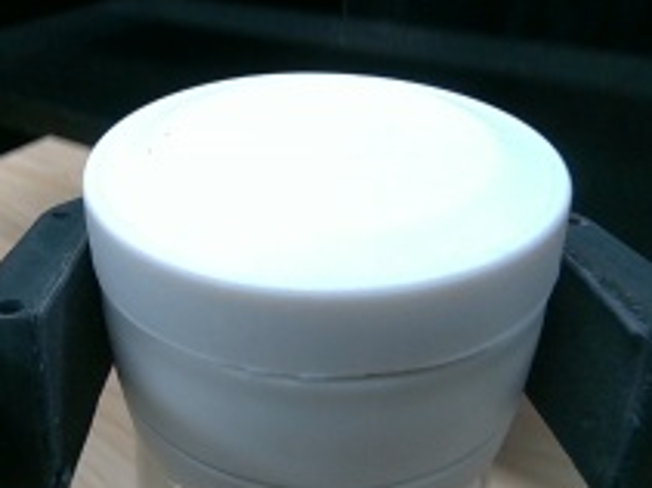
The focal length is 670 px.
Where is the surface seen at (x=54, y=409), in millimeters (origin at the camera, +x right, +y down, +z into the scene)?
(-29, 18, 70)

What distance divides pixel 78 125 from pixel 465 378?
0.611 ft

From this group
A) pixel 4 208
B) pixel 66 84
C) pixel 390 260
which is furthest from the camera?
pixel 4 208

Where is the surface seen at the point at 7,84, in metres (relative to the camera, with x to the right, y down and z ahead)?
(-0.122, -0.061, 0.243)

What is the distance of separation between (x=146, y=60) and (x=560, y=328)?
0.229 metres

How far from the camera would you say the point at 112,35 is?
30.6 cm

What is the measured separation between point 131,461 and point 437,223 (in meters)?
0.230

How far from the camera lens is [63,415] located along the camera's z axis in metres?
0.072

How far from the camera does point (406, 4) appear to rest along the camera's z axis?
186.7cm

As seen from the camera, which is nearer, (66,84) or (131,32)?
(66,84)

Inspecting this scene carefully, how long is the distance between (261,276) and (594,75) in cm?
23.6

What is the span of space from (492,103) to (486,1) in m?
1.848

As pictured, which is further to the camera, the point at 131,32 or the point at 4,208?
the point at 4,208

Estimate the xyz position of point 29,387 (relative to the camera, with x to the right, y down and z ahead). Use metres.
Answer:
(-0.031, 0.015, 0.068)

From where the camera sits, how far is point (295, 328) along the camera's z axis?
6.1cm

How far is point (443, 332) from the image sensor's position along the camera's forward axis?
0.065 m

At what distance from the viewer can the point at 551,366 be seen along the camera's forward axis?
0.089m

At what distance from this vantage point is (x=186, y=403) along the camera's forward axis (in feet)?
0.227

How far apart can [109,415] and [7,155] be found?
291mm

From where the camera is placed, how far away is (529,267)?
69 millimetres

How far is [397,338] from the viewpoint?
63mm

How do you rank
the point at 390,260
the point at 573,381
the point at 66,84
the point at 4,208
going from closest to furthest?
the point at 390,260 < the point at 573,381 < the point at 66,84 < the point at 4,208

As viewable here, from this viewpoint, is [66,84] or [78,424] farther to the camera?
[66,84]
